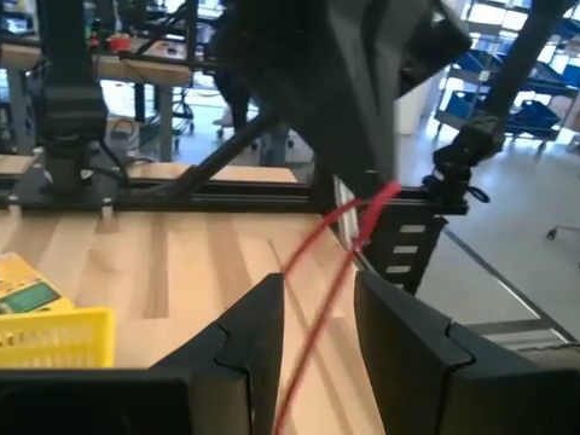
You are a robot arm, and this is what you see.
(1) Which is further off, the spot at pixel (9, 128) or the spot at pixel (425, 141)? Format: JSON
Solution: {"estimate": "spot at pixel (425, 141)"}
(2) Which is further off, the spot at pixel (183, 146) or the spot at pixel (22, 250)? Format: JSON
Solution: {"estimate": "spot at pixel (183, 146)"}
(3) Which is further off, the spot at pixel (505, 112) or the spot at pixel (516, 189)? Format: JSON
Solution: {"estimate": "spot at pixel (516, 189)"}
